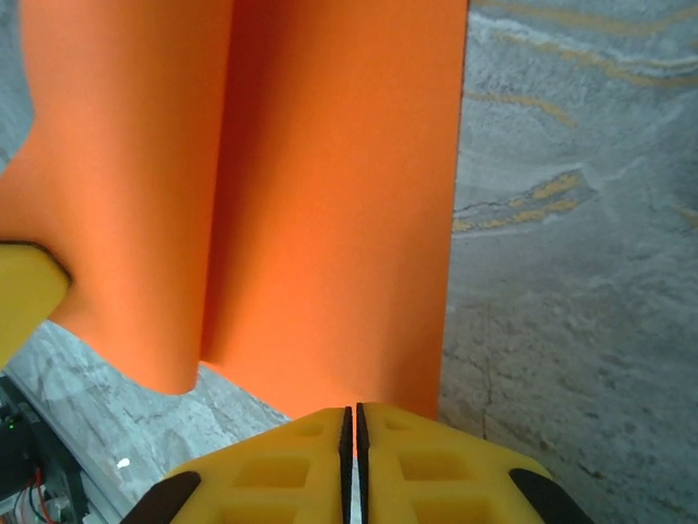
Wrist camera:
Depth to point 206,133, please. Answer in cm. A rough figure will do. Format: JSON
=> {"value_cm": 9}
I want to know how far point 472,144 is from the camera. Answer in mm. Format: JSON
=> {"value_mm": 72}
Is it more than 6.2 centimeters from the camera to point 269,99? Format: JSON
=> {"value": true}
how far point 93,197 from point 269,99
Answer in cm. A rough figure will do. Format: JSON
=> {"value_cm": 4}
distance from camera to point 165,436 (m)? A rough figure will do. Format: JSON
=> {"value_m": 0.19}
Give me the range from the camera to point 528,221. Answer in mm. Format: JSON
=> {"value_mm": 69}
